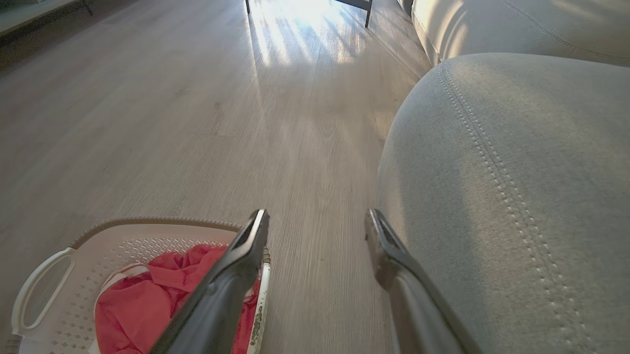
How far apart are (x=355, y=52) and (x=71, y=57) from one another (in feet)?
4.414

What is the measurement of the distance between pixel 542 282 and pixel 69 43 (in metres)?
1.929

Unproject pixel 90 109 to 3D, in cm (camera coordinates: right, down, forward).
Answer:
(-77.8, -23.2, 81.9)

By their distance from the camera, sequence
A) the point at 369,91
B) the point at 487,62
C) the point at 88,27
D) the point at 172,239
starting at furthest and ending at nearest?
the point at 88,27 → the point at 369,91 → the point at 172,239 → the point at 487,62

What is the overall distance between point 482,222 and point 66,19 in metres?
2.390

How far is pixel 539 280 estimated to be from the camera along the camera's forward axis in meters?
0.135

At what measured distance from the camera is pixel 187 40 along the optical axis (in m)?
1.200

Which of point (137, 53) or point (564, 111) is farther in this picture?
point (137, 53)

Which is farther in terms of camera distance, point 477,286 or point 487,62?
point 487,62

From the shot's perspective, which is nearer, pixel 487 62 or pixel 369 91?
pixel 487 62

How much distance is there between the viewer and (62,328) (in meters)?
0.306

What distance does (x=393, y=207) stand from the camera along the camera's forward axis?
1.080 feet

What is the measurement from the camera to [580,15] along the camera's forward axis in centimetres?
41.4

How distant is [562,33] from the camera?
0.412 metres

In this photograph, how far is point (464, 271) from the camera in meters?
0.180

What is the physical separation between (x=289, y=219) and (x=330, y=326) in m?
0.219

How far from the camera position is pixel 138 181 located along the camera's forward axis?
607 mm

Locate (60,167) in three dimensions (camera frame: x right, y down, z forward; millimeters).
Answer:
(-695, -23, 641)

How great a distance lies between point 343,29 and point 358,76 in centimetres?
53.2

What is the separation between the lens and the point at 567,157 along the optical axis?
0.538 feet

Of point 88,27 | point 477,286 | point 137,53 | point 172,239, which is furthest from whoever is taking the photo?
point 88,27

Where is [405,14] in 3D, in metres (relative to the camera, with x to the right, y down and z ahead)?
(0.581, -1.018, 1.500)

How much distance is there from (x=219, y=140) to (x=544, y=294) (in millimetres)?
729
